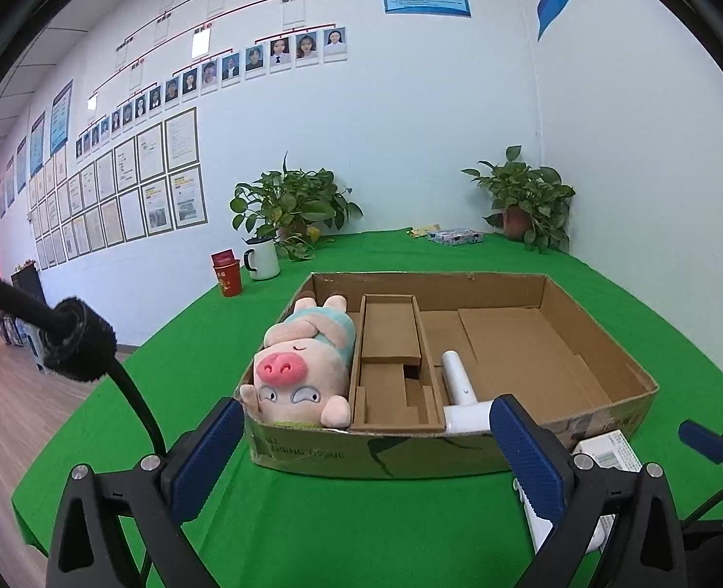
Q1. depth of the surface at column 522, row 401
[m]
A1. 0.309 meters

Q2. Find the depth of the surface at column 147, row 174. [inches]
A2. 52.0 inches

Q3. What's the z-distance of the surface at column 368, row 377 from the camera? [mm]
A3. 326 millimeters

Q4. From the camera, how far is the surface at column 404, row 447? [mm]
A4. 215 millimeters

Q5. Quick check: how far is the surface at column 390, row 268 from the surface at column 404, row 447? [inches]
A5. 25.7 inches

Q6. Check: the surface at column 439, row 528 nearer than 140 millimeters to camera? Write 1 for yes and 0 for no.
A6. 0

